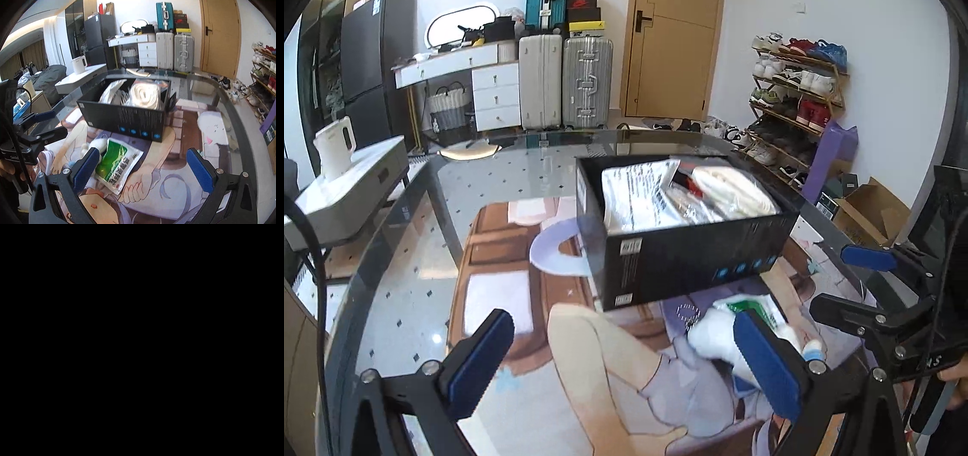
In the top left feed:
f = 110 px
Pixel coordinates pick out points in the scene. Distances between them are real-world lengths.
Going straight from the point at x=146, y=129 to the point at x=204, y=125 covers 13.9 cm.
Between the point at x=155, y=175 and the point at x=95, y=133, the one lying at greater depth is the point at x=95, y=133.
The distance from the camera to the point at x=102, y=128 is 21.7 cm.
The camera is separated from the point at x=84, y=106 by 18.6 cm.
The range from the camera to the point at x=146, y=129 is 17.5 cm.
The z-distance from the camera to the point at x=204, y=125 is 21.3 cm.
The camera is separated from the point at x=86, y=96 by 20.9 cm.
